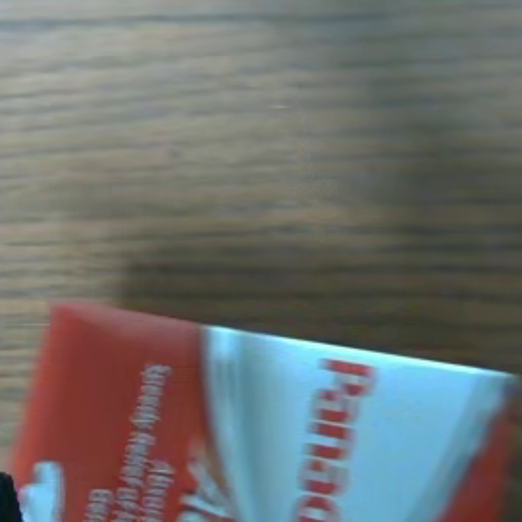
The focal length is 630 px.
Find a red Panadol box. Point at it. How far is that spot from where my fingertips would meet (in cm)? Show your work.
Where the fingertips would meet: pixel (294, 500), depth ≈ 9.5 cm
Red Panadol box: pixel (261, 472), depth ≈ 10.7 cm
Forward = object depth - fingertip depth = 10.7 - 9.5 = 1.2 cm
Right of the fingertips ≈ -0.6 cm
Down from the fingertips ≈ -0.1 cm
Straight-line distance = √(forward² + right² + down²) = √(1.2² + (-0.6)² + (-0.1)²) = 1.3 cm
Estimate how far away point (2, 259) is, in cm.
16.0
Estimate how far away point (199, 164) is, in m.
0.157
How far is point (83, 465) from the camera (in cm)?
11.2
